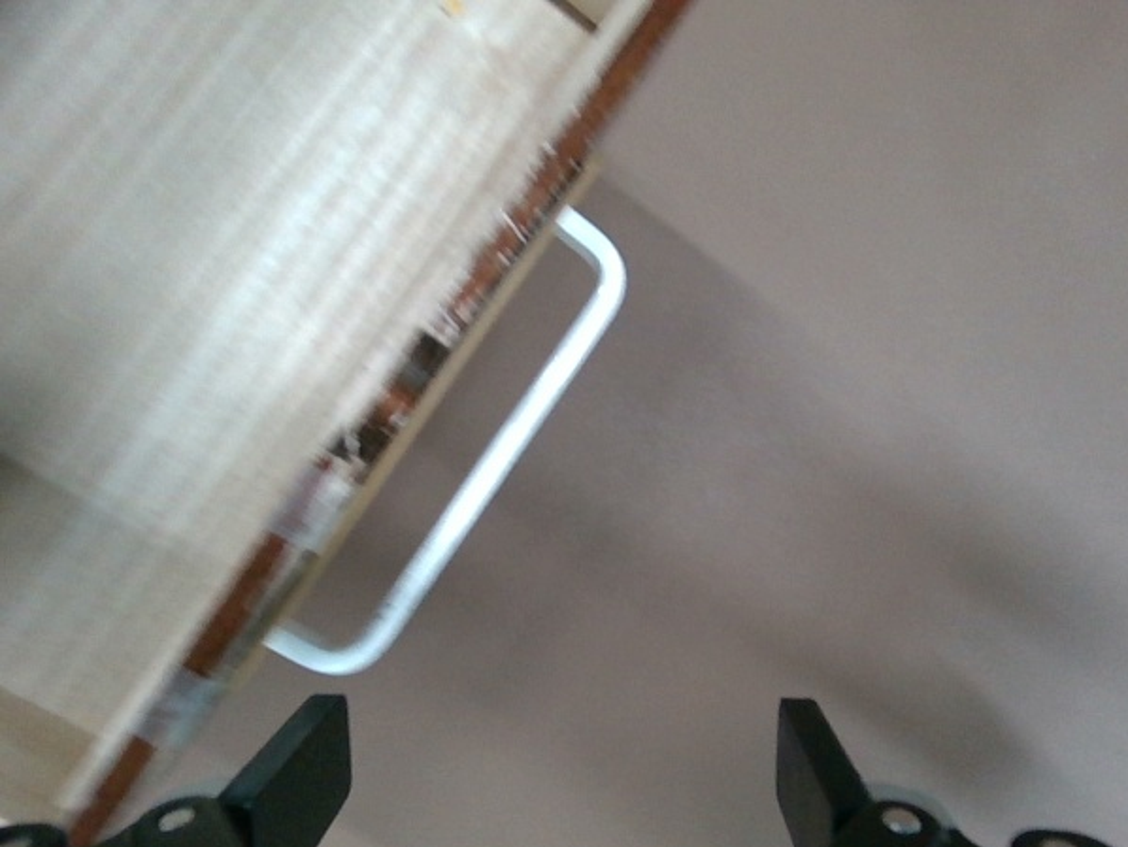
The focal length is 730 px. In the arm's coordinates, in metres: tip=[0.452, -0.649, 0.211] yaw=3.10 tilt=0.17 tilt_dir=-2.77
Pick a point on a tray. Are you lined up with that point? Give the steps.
Tray: pixel (206, 319)
Where the gripper would land: (524, 573)
Offset right in the image ≈ -0.119 m
Offset up in the image ≈ 0.116 m
Image right, in the arm's axes = (cos(yaw), sin(yaw)) = (cos(3.10), sin(3.10)) = (-0.999, 0.042)
Image up, in the arm's axes = (-sin(yaw), cos(yaw)) = (-0.042, -0.999)
Move = offset right · image right + offset up · image up = -0.119 · (-0.999, 0.042) + 0.116 · (-0.042, -0.999) = (0.114, -0.121) m
Target = tip + move = (0.452, -0.649) + (0.114, -0.121) = (0.566, -0.770) m
Distance to move = √(0.114² + (-0.121)²) = 0.166 m
Lined up (within 0.02 m)? 0.166 ≥ 0.02, so no
